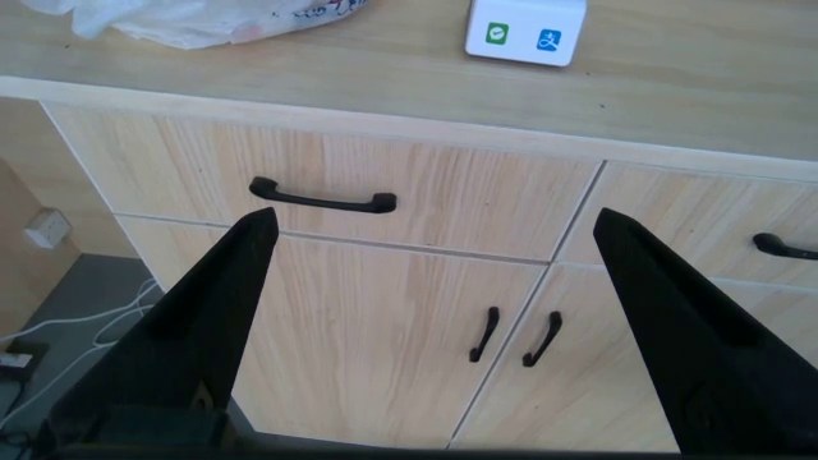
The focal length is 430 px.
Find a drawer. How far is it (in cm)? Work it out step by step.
Location: (487, 202)
Endpoints: (79, 157), (573, 212)
Size in pixels = √((573 − 79)² + (212 − 157)²) = 497 px
Real size ≈ 42.9 cm
Distance = focal length × real size / size in pixels = 430 × 42.9 / 497 = 37.1 cm
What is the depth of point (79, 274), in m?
1.319
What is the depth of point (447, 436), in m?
0.866
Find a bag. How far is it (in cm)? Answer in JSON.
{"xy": [192, 24], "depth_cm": 33.1}
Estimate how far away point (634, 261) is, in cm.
11.1
